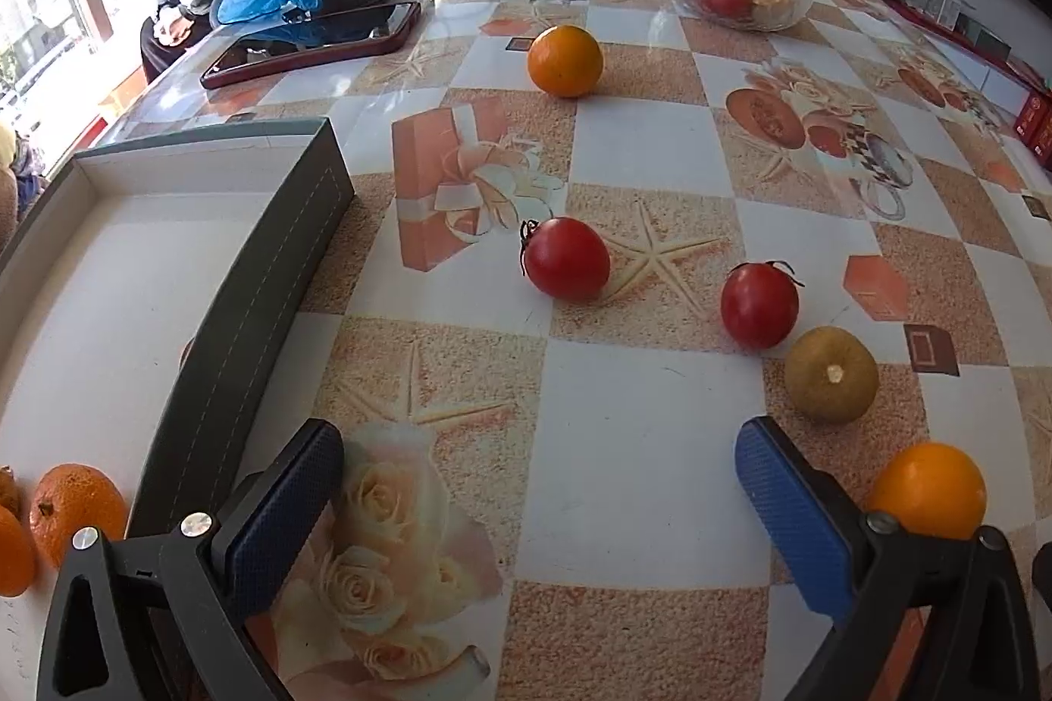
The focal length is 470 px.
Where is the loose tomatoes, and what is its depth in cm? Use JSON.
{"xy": [566, 258], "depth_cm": 12.4}
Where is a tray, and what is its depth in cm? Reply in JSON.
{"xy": [239, 305], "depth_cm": 10.6}
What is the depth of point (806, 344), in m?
0.110
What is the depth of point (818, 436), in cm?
10.8
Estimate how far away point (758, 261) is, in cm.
14.4
